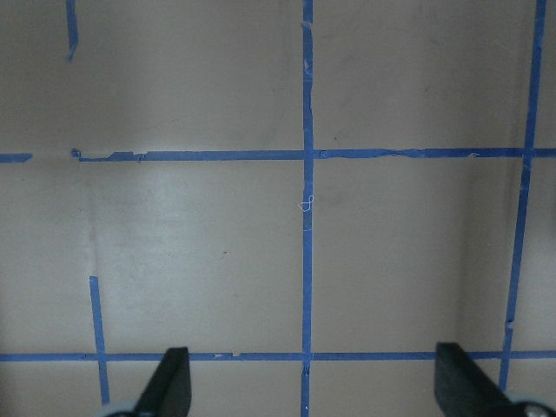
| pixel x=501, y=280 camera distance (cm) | 47.5 |
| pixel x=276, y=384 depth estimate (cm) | 50.4 |
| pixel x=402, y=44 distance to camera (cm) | 41.9 |
